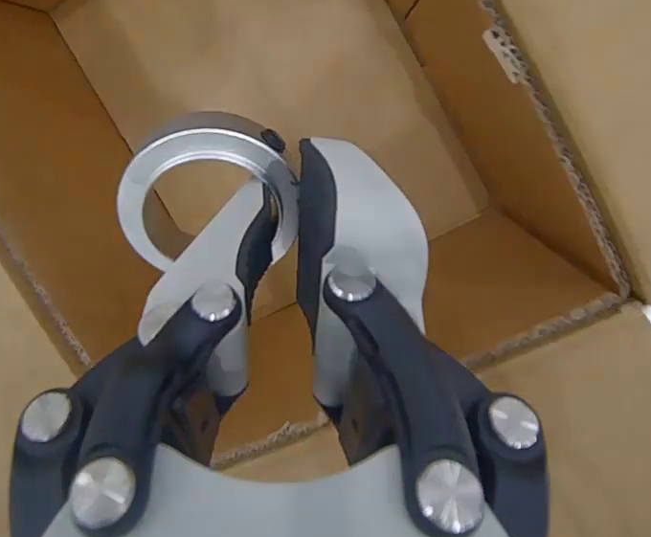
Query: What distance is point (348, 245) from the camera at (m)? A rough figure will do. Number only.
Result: 0.09
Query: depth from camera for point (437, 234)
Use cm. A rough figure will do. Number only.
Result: 34
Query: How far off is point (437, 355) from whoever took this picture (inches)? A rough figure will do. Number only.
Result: 3
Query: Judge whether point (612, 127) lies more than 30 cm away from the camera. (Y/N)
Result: N
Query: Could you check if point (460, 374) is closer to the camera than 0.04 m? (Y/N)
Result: N
